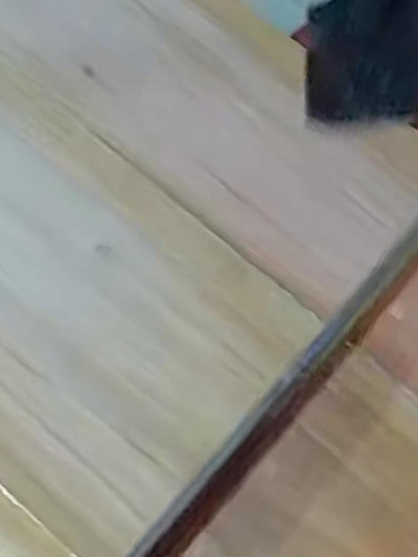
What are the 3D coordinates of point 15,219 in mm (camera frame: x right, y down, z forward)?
(-150, -45, 642)

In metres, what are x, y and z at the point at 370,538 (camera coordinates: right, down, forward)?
(0.115, 0.186, 0.568)

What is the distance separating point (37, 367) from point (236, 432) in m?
0.15

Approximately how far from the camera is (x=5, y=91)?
26.75 inches

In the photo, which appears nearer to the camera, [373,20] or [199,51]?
[373,20]

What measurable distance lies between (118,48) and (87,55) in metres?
0.03

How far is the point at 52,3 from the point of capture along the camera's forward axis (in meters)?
0.71

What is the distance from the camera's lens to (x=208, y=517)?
1.872ft

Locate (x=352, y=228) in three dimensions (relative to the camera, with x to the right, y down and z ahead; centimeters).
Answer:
(11.4, -4.0, 63.7)

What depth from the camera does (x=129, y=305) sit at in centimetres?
61.6

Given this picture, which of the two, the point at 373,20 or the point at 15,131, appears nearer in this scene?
the point at 373,20

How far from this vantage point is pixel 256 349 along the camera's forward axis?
0.61 m

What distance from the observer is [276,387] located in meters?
0.60

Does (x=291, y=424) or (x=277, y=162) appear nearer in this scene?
(x=291, y=424)

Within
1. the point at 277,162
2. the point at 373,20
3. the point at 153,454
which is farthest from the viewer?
the point at 277,162

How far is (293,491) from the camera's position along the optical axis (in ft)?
1.91

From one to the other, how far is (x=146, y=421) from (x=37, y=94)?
0.28m

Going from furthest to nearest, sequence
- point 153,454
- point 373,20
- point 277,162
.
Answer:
1. point 277,162
2. point 153,454
3. point 373,20

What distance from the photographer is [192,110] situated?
0.68m

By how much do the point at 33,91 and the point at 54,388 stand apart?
24.9cm

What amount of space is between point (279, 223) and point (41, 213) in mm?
187

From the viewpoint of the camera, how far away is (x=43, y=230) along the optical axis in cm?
64.0

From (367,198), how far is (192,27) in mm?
213
